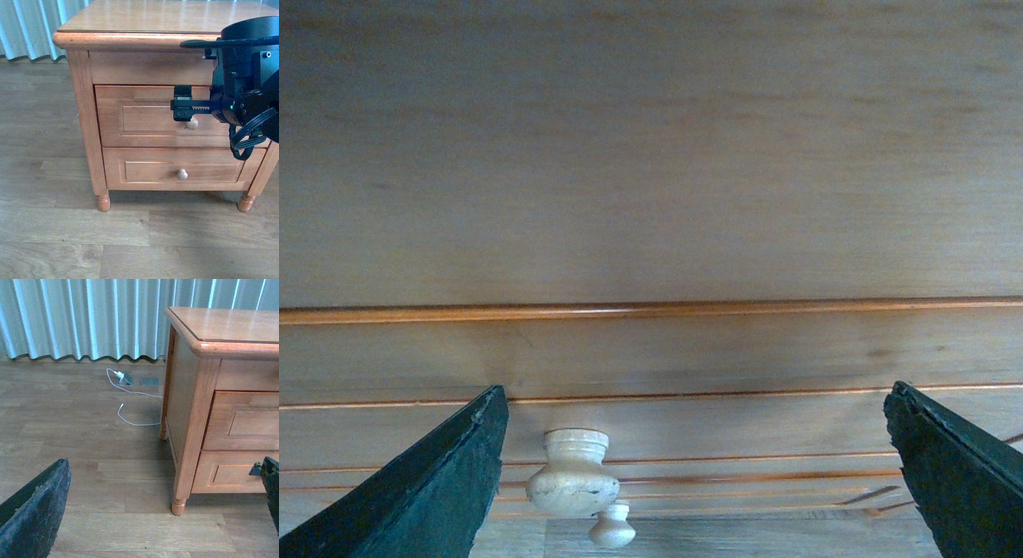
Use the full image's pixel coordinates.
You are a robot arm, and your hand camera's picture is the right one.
Q: To get the tool pointing straight at the round knob at column 574, row 469, which way do I go and by how much?
A: Jog 1.1 inches left and 1.1 inches down.
